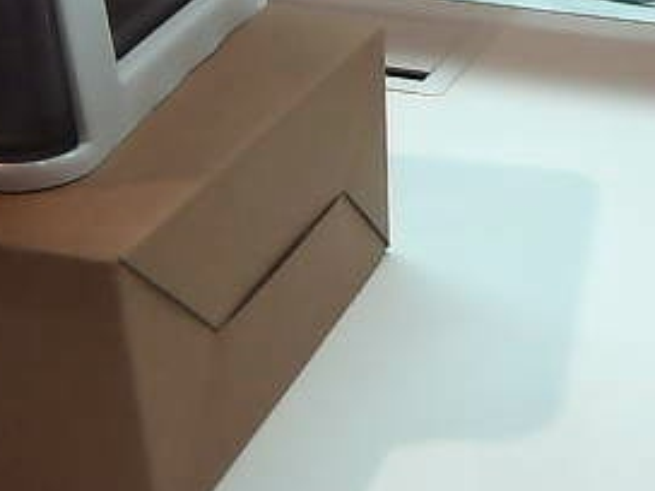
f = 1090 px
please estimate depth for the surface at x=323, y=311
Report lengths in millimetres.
375 millimetres

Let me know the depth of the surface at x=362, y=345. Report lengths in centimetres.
37.7 centimetres

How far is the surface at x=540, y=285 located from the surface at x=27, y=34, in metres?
0.210 metres

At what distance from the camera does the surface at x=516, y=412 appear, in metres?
0.340 metres

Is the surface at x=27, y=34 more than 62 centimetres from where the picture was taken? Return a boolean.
False

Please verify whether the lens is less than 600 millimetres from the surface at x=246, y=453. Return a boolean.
True

